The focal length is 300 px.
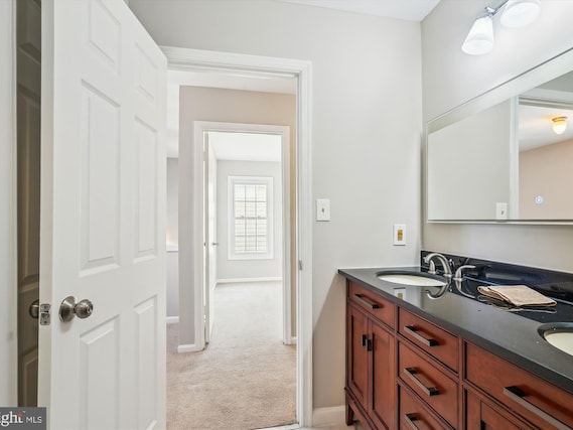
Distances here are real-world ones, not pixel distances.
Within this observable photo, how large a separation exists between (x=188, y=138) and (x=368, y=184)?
179 cm

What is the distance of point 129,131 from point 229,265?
4998 mm

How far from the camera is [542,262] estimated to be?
3.90 ft

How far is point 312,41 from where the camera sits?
71.9 inches

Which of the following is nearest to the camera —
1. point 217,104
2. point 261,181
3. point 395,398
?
point 395,398

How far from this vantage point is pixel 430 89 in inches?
73.3

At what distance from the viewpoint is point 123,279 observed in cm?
126

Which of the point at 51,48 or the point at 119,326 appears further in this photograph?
the point at 119,326

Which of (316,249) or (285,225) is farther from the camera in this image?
(285,225)

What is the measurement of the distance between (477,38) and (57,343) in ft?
6.74

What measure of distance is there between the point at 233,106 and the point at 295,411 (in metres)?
2.55

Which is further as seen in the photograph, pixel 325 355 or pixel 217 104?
pixel 217 104

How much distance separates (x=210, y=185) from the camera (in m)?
3.31

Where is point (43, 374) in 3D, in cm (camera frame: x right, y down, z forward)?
(-71, 47, 91)

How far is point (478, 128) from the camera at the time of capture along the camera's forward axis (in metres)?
1.50

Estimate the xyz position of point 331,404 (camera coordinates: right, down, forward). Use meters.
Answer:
(0.28, 1.14, 1.80)

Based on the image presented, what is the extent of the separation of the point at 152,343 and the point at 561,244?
1855 millimetres

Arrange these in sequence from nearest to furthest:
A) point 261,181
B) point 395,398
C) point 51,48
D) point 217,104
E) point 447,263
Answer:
point 51,48, point 395,398, point 447,263, point 217,104, point 261,181

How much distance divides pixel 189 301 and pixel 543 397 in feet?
8.56

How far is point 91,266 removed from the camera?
42.8 inches

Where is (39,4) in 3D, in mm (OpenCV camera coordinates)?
(-886, -757, 1121)

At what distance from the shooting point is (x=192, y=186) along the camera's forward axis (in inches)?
110

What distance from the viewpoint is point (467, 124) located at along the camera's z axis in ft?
5.15
